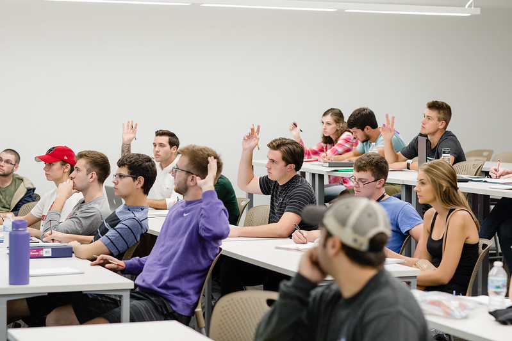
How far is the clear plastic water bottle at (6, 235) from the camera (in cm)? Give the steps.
Endpoints: (10, 213), (4, 249)
Real size ≈ 18.6 cm
Size in the image = √((10 - 4)² + (249 - 213)²) = 36 px
Focal length ≈ 1170 px
Distance = focal length × real size / size in the image = 1170 × 18.6 / 36 = 604.5 cm
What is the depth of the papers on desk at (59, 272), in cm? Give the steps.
Endpoints: (29, 274), (83, 271)
Real size ≈ 21.9 cm
Size in the image = √((83 - 29)² + (274 - 271)²) = 54 px
Distance = focal length × real size / size in the image = 1170 × 21.9 / 54 = 474.5 cm
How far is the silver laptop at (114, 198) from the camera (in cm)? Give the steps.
Endpoints: (106, 185), (114, 210)
Real size ≈ 21.7 cm
Size in the image = √((114 - 106)² + (210 - 185)²) = 26 px
Distance = focal length × real size / size in the image = 1170 × 21.7 / 26 = 976.5 cm
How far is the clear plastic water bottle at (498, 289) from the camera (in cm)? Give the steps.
Endpoints: (497, 261), (497, 309)
Real size ≈ 16.8 cm
Size in the image = 309 - 261 = 48 px
Distance = focal length × real size / size in the image = 1170 × 16.8 / 48 = 409.5 cm
